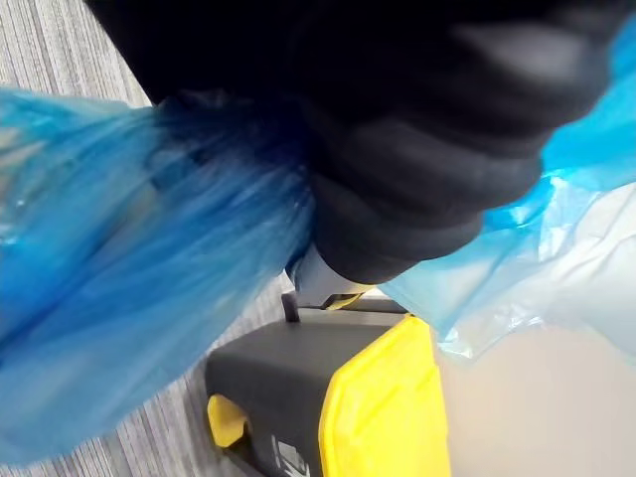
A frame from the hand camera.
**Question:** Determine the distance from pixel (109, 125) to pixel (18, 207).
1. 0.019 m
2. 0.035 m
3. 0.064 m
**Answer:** 2

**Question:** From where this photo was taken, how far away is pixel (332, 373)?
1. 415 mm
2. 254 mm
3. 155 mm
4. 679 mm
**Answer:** 1

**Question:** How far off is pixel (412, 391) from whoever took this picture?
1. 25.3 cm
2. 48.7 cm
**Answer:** 2

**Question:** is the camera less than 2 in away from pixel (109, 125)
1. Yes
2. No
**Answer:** 2

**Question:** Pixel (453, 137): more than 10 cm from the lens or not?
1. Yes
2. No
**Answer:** 2

